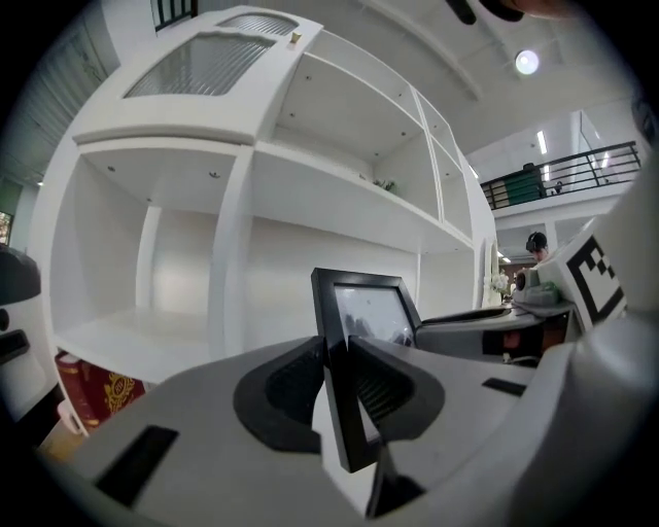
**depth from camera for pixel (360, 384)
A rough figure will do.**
96 millimetres

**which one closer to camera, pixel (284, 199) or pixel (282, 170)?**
pixel (282, 170)

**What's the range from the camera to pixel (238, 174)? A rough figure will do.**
131 millimetres

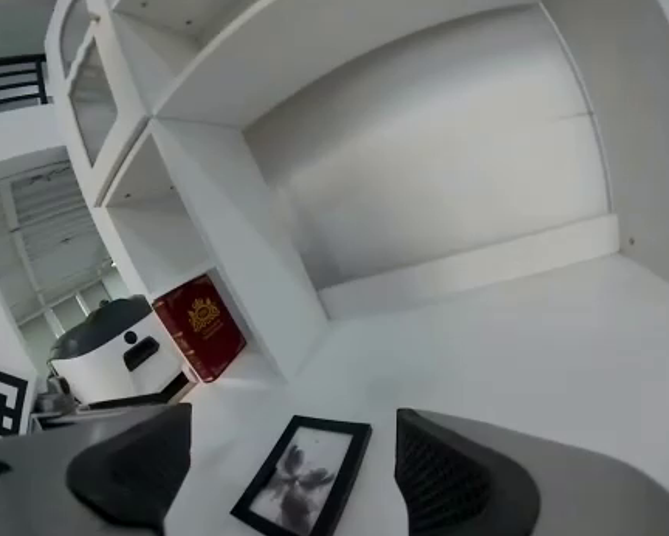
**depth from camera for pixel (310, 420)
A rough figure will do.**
265 millimetres

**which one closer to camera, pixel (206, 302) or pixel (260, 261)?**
pixel (260, 261)

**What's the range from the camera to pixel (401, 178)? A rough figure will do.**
481 millimetres

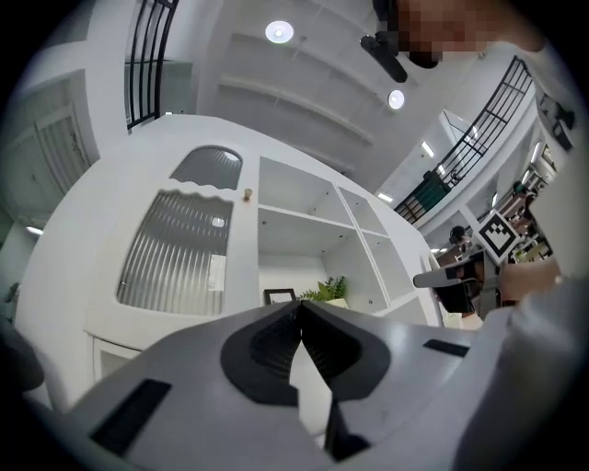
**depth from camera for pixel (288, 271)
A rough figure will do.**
551 millimetres

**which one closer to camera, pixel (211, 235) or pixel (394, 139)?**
pixel (211, 235)

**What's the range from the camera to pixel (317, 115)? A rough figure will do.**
3293 millimetres

